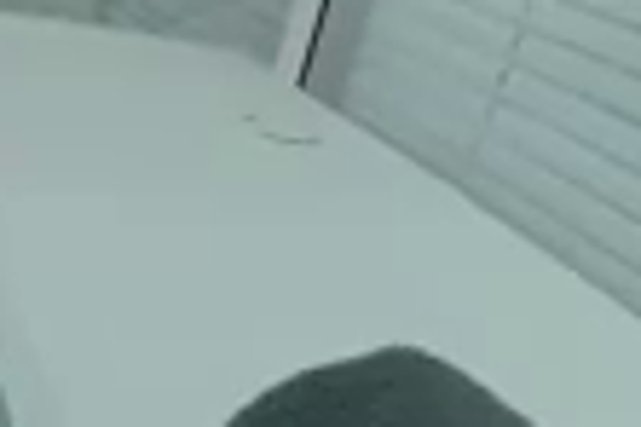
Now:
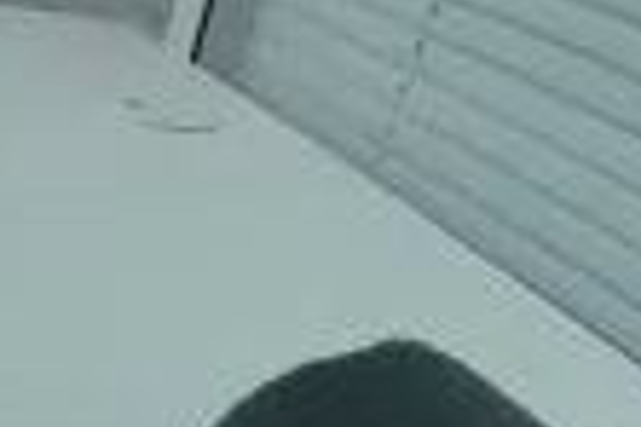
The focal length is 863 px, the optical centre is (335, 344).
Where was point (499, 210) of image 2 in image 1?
[595, 237]
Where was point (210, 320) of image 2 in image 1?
[324, 323]
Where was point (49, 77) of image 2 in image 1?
[170, 104]
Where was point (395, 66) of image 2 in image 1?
[497, 99]
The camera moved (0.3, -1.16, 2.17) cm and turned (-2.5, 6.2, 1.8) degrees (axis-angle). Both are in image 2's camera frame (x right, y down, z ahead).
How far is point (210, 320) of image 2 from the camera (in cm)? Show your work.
In image 1: (324, 323)
Lens distortion: small
With the camera's turn undone = (324, 323) rotated by (2.5, -6.2, -1.8) degrees = (229, 287)
Shift in y = 287 − 320 = -33 px
Pixels from centre = 287 − 344 = -57 px
Depth = (focal length × move down − pixels from centre × move ahead) / shift = (863 × (-1.16) − (-57) × 2.17) / (-33) = (-1001.08 − (-123.69)) / (-33) = -877.39 / (-33) = 26.6 cm
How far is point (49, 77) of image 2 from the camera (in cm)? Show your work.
In image 1: (170, 104)
Lens distortion: too large to triangulate
Depth ≈ 43.5 cm
